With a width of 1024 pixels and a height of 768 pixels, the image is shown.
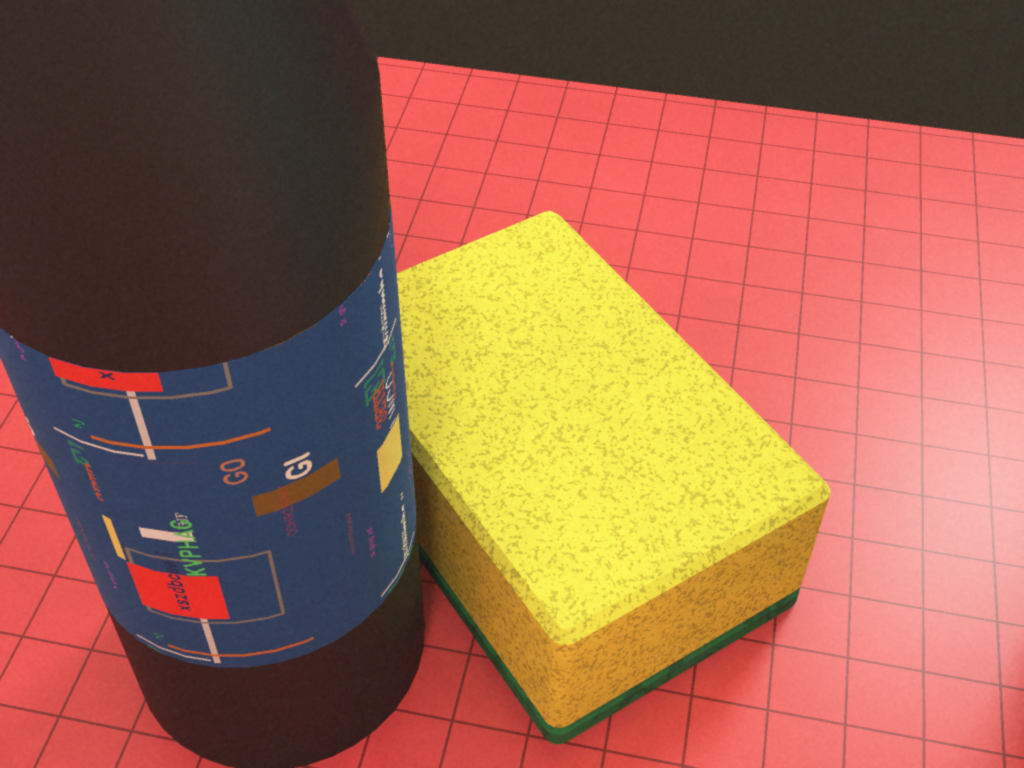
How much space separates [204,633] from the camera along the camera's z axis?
0.699 ft

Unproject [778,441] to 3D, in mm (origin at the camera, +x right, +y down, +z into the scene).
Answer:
(53, 11, 255)

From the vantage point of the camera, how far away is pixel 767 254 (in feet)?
1.154

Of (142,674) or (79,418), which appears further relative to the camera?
(142,674)

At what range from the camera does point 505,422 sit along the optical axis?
0.257 m

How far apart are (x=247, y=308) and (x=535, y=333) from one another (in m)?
0.118

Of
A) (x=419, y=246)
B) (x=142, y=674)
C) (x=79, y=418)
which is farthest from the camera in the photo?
(x=419, y=246)

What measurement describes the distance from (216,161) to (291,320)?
0.027 metres

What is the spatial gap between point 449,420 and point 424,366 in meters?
0.016

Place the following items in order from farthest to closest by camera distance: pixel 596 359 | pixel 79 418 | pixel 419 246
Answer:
pixel 419 246
pixel 596 359
pixel 79 418

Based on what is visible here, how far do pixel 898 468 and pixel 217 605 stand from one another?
0.168 m

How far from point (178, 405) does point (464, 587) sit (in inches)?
4.10

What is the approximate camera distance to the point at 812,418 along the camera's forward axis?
0.312m

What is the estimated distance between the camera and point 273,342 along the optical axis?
6.63 inches

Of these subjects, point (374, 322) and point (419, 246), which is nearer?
point (374, 322)

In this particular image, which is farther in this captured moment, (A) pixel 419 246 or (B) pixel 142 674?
(A) pixel 419 246

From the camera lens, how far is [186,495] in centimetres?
18.5

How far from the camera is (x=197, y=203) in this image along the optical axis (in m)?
0.149

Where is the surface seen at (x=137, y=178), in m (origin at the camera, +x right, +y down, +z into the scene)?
(-0.042, -0.023, 0.146)

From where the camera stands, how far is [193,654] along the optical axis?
0.219 metres

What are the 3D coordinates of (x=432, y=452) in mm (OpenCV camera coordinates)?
(-16, 13, 252)

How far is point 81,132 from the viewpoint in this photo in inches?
5.61

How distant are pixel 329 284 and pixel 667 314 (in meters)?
0.178
